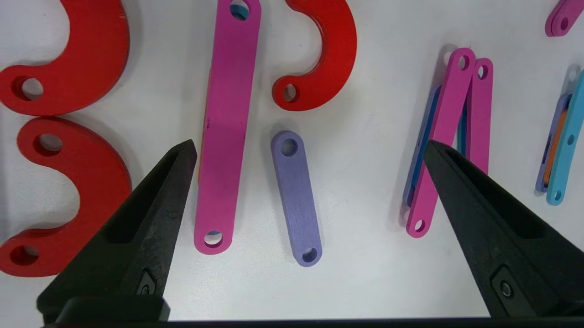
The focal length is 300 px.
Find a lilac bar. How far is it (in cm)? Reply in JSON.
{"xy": [290, 165], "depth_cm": 16.4}
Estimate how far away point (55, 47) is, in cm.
11.9
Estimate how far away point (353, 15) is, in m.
0.164
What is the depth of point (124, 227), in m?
0.079
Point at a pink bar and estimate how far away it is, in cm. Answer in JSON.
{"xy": [236, 32], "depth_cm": 13.6}
